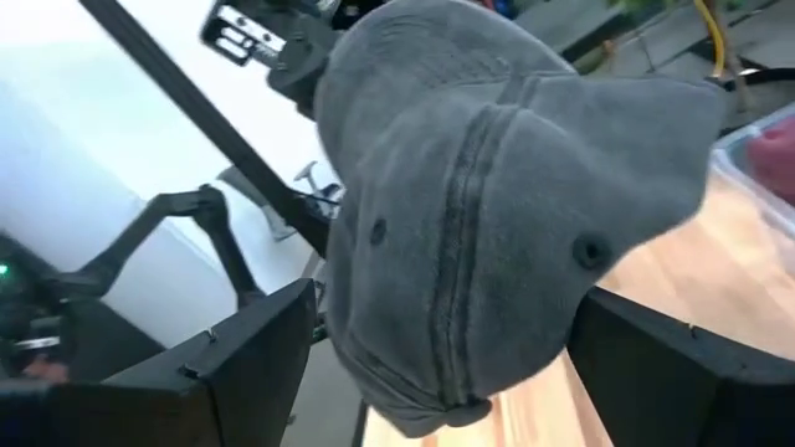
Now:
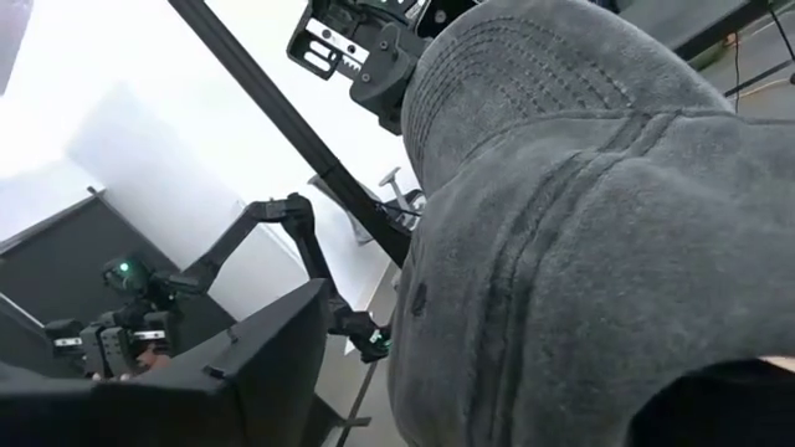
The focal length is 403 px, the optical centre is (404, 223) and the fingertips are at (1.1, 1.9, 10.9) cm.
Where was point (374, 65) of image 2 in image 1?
[290, 54]
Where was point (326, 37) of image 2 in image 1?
[240, 25]
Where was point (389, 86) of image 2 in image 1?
[305, 74]
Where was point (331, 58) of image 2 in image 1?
[245, 46]
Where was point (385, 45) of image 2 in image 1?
[301, 35]
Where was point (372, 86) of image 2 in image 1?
[288, 74]
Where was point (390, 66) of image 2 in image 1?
[306, 56]
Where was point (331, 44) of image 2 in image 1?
[245, 31]
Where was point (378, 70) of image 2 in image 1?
[294, 59]
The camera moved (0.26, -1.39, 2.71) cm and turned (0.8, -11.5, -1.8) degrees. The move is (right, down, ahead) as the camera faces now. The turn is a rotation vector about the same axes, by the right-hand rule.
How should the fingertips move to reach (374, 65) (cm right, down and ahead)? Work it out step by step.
Match in image 1: (290, 54)
Lens distortion: small
With the camera's turn undone = (290, 54) rotated by (-0.8, 11.5, 1.8) degrees = (379, 64)
Parallax in x = 379 - 374 = 5 px, too small to triangulate
Estimated depth: about 26.4 cm
Right of the camera = (x - centre x) * depth / focal length = (374 - 404) * 26.4 / 403 = -2.0 cm
Down from the camera = (y - centre y) * depth / focal length = (65 - 223) * 26.4 / 403 = -10.4 cm
From the fingertips = (right, down, depth) - fingertips = (-2.0, -10.4, 26.4) - (1.1, 1.9, 10.9) = (-3.1, -12.3, 15.5) cm
Is that point where the fingertips would close? no
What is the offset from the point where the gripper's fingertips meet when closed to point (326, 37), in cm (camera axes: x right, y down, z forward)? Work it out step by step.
Match in image 1: (240, 25)
Lens distortion: small, but there's too little parallax to triangulate reliably
Estimated depth: about 29.1 cm
Right of the camera = (x - centre x) * depth / focal length = (326 - 404) * 29.1 / 403 = -5.6 cm
Down from the camera = (y - centre y) * depth / focal length = (37 - 223) * 29.1 / 403 = -13.4 cm
From the fingertips = (right, down, depth) - fingertips = (-5.6, -13.4, 29.1) - (1.1, 1.9, 10.9) = (-6.7, -15.3, 18.2) cm
Is that point where the fingertips would close? no
